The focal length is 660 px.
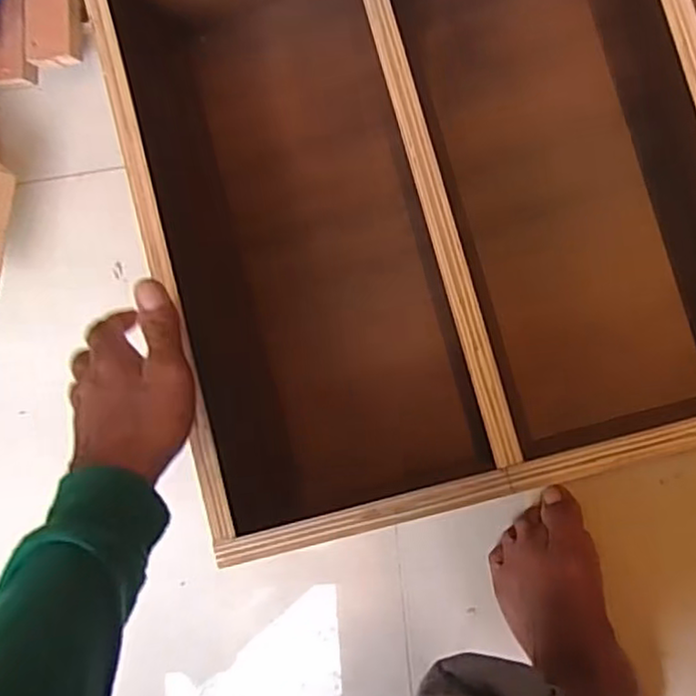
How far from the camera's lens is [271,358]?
654 millimetres

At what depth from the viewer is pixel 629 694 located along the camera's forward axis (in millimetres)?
489

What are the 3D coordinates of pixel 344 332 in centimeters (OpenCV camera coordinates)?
(0.2, -1.7, 66.9)

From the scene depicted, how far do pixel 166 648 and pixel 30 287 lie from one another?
1.225 feet

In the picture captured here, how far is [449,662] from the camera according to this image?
0.434 meters

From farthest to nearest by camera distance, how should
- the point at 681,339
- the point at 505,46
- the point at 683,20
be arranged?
the point at 505,46
the point at 681,339
the point at 683,20

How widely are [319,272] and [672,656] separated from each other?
1.554 feet

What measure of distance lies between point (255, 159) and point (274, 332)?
168 millimetres

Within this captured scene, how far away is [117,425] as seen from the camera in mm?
445

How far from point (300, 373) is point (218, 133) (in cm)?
23.9

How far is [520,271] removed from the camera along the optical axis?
581mm

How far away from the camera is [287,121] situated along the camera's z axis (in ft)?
2.130

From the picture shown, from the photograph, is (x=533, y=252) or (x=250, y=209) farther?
(x=250, y=209)

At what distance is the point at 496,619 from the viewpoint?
0.575 m

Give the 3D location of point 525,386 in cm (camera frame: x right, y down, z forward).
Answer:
(16.3, 3.5, 57.8)

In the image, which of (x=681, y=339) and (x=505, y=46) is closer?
(x=681, y=339)

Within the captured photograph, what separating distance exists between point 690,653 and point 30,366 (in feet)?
2.212

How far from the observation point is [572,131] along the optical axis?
550 millimetres

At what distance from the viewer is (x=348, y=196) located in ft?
2.185

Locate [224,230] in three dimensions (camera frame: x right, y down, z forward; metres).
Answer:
(-0.111, -0.112, 0.649)

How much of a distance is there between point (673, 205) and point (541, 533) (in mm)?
300

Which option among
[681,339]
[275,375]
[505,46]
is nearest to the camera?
[681,339]

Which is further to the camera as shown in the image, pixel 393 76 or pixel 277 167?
pixel 277 167
